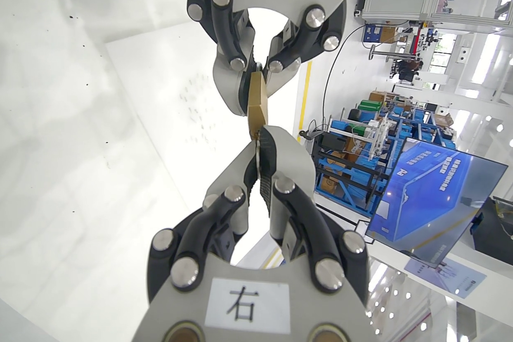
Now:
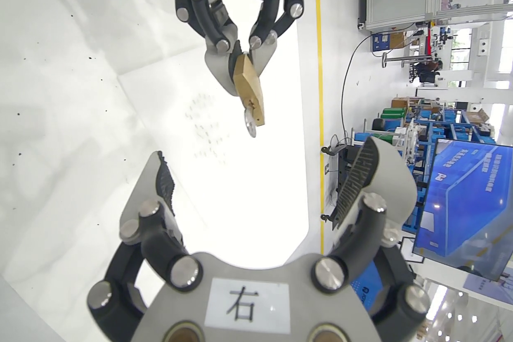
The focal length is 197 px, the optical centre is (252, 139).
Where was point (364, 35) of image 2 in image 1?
[358, 24]
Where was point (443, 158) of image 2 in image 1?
[408, 156]
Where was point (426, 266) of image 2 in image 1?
[374, 246]
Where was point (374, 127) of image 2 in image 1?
[350, 117]
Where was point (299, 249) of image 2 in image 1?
hidden
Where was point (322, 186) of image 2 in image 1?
hidden
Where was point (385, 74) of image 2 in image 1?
[370, 66]
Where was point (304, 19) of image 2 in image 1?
out of view
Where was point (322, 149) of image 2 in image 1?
[300, 132]
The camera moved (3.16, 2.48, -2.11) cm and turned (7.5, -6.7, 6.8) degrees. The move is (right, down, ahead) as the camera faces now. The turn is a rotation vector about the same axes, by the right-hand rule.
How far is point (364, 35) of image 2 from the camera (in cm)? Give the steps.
Match in image 1: (358, 24)
Lens distortion: small
Without the rotation = (358, 24) rotated by (-7.5, 6.7, -6.8) degrees = (368, 37)
Shift in x = 368 − 364 = 4 px, too small to triangulate
Depth ≈ 291.8 cm
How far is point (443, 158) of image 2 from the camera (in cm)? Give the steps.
Match in image 1: (408, 156)
Lens distortion: too large to triangulate
Depth ≈ 162.1 cm
